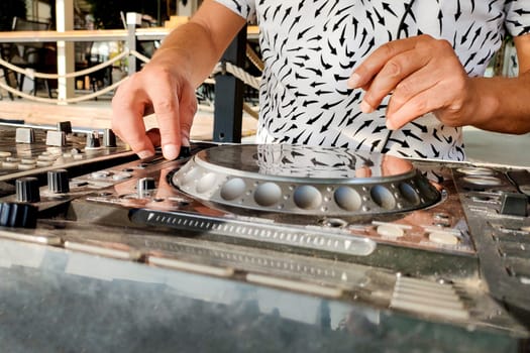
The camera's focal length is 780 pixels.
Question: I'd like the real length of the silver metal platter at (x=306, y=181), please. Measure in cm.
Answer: 20.3 centimetres

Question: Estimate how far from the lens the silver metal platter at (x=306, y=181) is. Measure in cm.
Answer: 57.7 centimetres

